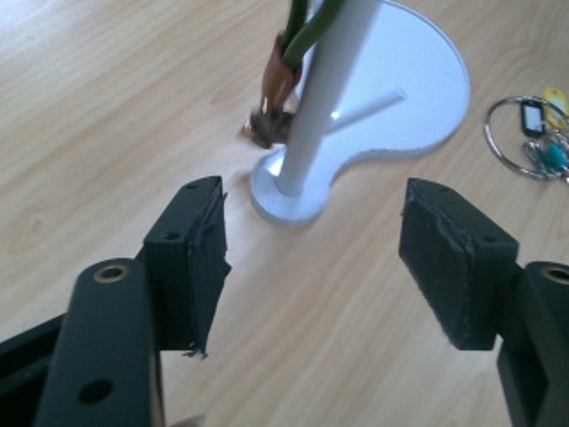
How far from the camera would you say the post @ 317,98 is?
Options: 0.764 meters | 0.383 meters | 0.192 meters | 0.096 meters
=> 0.192 meters
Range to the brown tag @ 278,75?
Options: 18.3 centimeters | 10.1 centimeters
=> 18.3 centimeters
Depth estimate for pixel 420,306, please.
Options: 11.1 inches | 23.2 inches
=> 11.1 inches
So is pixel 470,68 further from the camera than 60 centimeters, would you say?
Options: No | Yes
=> No
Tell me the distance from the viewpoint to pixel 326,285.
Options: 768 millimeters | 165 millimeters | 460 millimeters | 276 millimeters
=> 276 millimeters
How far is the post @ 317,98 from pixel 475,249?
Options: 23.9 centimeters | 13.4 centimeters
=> 13.4 centimeters
